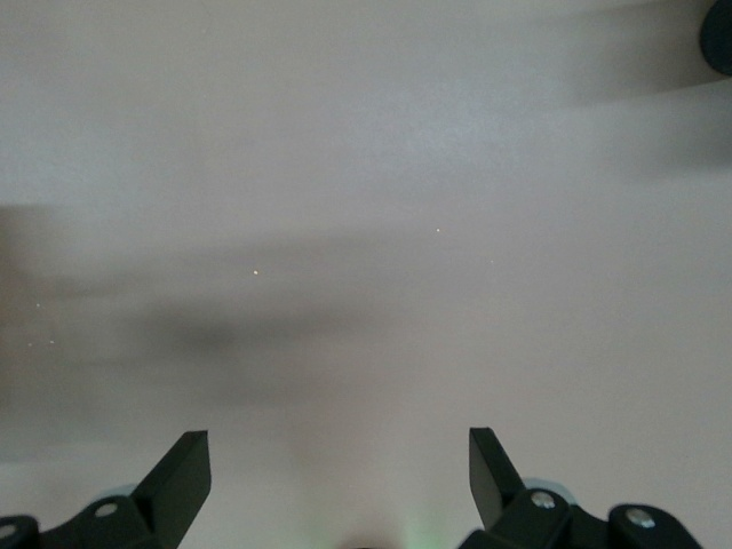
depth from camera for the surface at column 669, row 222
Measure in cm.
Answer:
That's 55.7 centimetres.
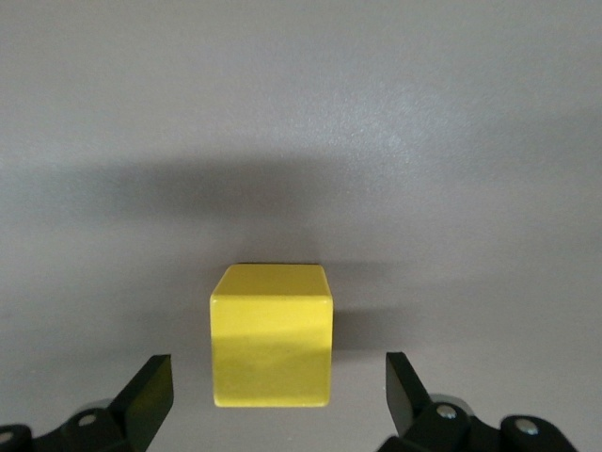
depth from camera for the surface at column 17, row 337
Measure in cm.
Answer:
That's 19.1 centimetres.
